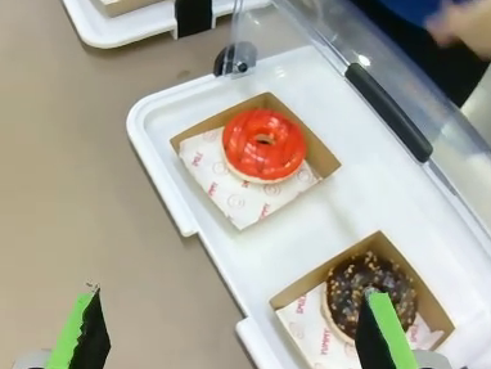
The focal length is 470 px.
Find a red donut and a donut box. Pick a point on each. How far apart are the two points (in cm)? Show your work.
Red donut: at (265, 148), depth ≈ 48.6 cm
Donut box: at (330, 356), depth ≈ 40.6 cm
Gap across the image ≈ 20.6 cm
Depth gap = 48.6 − 40.6 = 8.0 cm
Total distance = √(gap across the image² + depth gap²) = √(20.6² + 8.0²) = 22.1 cm
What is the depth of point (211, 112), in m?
0.545
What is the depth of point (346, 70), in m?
0.344
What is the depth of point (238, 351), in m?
0.411
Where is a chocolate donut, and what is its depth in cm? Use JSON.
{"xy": [365, 273], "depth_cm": 42.2}
